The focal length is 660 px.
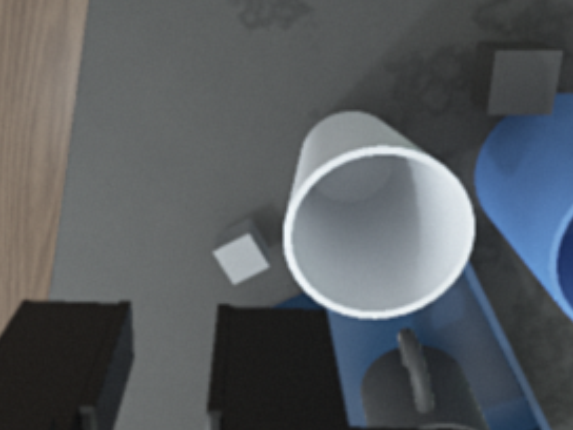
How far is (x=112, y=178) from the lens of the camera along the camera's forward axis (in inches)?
15.99

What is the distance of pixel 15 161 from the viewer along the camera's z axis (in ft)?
4.14

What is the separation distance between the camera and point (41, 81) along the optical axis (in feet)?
3.95

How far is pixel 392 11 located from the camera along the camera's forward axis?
0.37 meters

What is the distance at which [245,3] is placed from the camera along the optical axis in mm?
369

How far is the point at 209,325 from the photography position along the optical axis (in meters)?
0.45

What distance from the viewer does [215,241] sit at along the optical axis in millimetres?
413

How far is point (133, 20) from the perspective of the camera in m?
0.37

